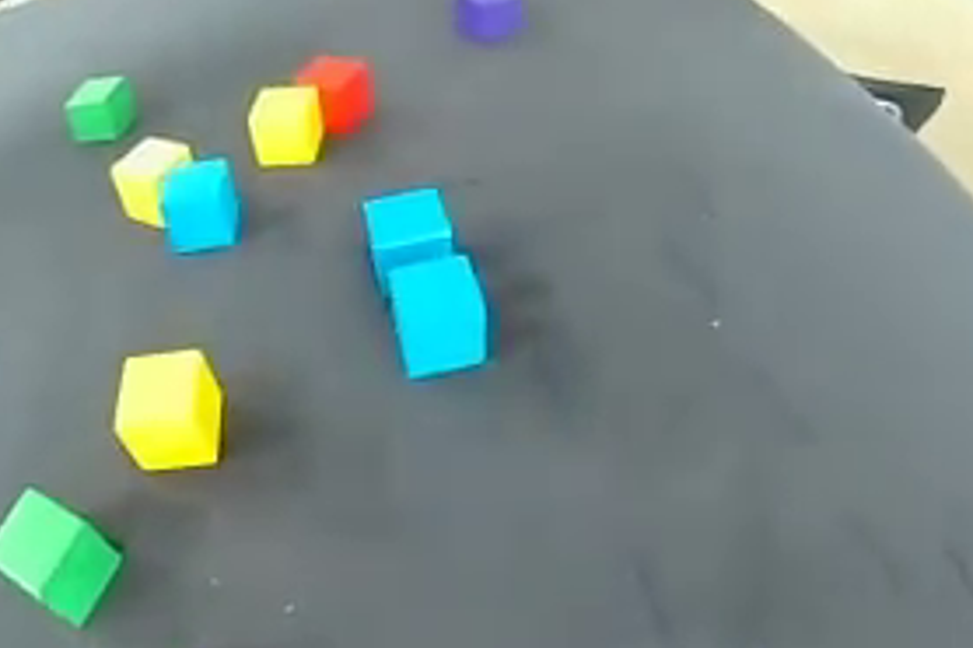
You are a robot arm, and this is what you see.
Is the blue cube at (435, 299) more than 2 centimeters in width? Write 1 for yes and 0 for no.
1
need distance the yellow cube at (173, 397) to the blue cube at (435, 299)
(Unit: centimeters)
9.8 centimeters or so.
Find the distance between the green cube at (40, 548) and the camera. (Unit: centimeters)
I'd say 19.8 centimeters.
